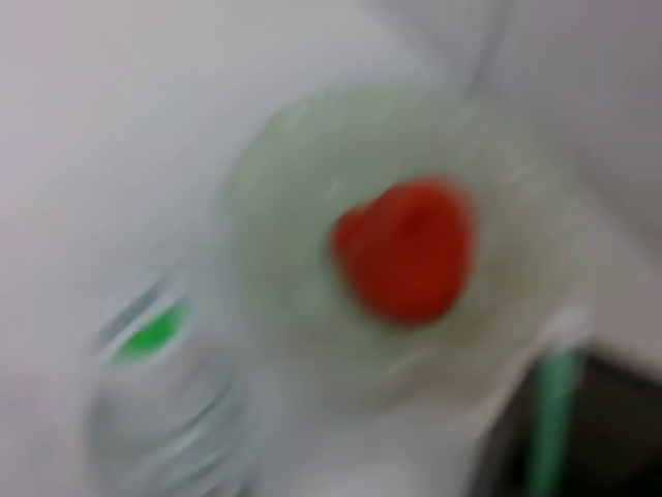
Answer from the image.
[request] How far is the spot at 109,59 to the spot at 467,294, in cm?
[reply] 34.4 cm
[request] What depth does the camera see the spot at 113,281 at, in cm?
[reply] 39.0 cm
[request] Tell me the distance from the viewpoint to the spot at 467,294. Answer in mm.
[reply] 393 mm
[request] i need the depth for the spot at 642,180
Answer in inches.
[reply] 16.3 in
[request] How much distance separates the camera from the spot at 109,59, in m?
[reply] 0.512 m
